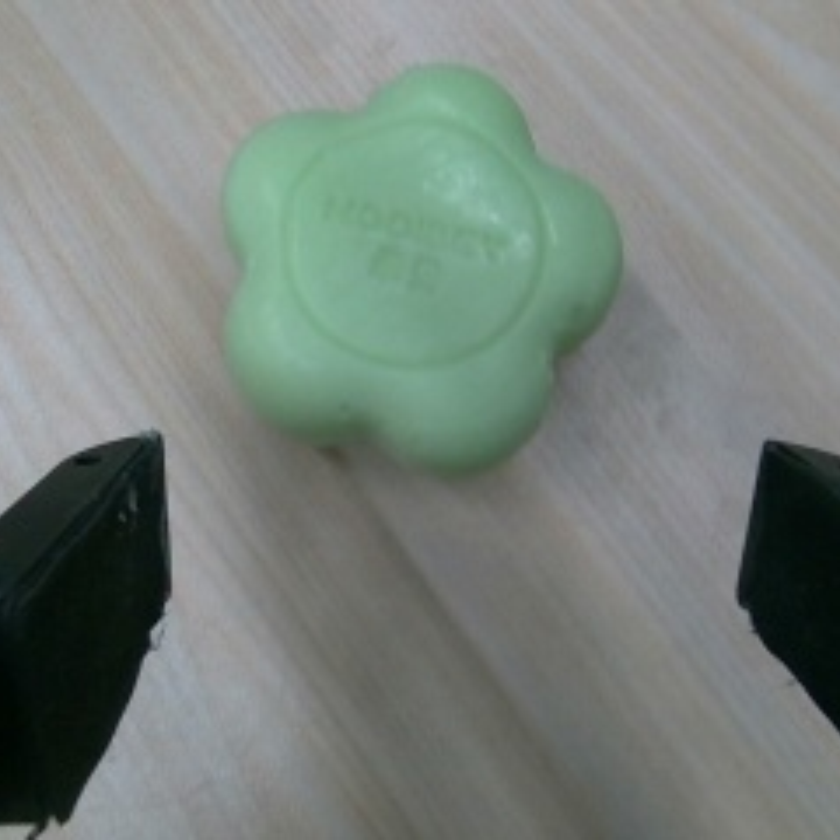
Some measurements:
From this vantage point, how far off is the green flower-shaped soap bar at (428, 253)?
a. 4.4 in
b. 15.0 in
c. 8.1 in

a

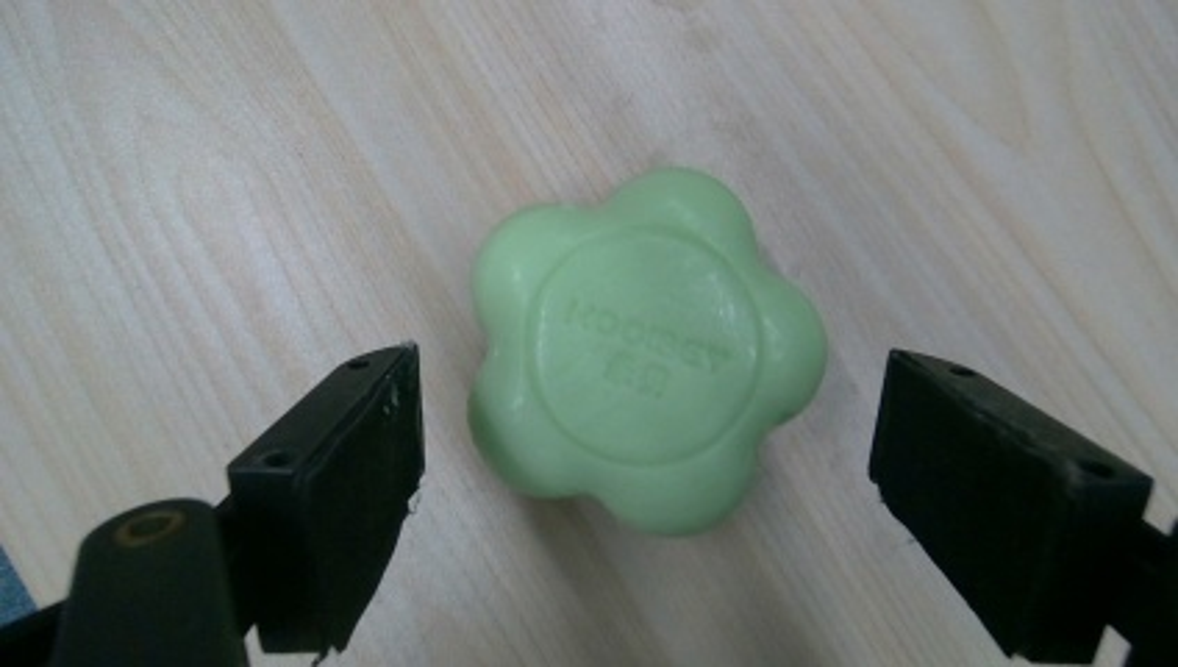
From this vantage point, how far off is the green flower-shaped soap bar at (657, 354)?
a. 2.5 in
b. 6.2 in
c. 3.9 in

c

